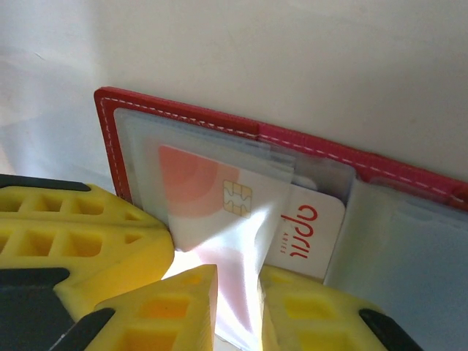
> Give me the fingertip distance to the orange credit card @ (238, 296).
I estimate 1.4 cm.
